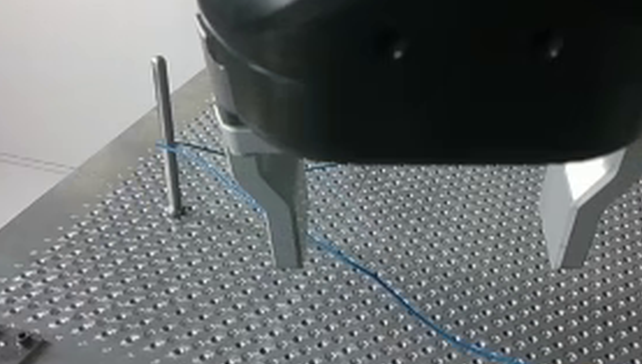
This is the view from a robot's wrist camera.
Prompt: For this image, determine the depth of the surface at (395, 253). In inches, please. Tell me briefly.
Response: Seen from the camera, the surface at (395, 253) lies at a depth of 25.6 in.

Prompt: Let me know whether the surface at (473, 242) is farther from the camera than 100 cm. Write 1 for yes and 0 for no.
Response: 0

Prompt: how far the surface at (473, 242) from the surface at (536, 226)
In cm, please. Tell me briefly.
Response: The real-world distance between the surface at (473, 242) and the surface at (536, 226) is approximately 7.6 cm.

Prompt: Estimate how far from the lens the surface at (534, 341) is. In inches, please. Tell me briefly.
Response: The range from the camera to the surface at (534, 341) is 21.7 in.

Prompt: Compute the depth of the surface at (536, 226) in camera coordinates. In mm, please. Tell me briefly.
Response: The distance between the lens and the surface at (536, 226) is 693 mm.

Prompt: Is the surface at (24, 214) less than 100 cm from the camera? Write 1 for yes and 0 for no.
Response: 1

